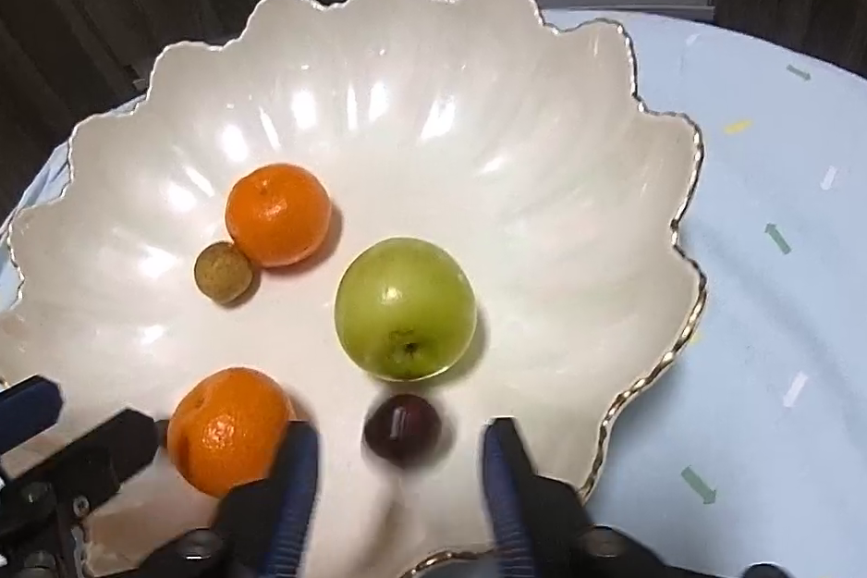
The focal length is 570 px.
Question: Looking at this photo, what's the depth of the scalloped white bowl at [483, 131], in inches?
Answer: The camera is 9.9 in from the scalloped white bowl at [483, 131].

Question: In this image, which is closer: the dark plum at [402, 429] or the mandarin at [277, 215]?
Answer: It's the dark plum.

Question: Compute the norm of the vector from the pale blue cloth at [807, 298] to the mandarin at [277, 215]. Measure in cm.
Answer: Somewhere around 21.9 cm.

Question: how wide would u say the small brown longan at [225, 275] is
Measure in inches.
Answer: It's about 1.1 in across.

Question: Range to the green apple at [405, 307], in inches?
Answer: About 7.0 in from the camera.

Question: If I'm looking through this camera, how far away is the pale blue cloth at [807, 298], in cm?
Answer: Estimated at 18.5 cm.

